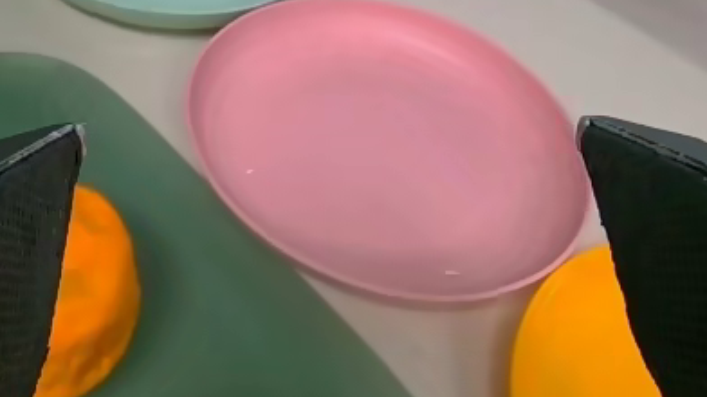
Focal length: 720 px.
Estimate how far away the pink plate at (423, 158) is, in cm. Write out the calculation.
Physical span: about 19.4 cm
Edges: (190, 92), (585, 205)
Span in the image = sqrt((585 - 190)^2 + (205 - 92)^2) = 411 px
Distance = focal length * physical span / span in the image = 720 * 19.4 / 411 = 34.0 cm
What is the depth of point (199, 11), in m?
0.390
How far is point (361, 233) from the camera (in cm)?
30.9
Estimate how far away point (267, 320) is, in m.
0.275
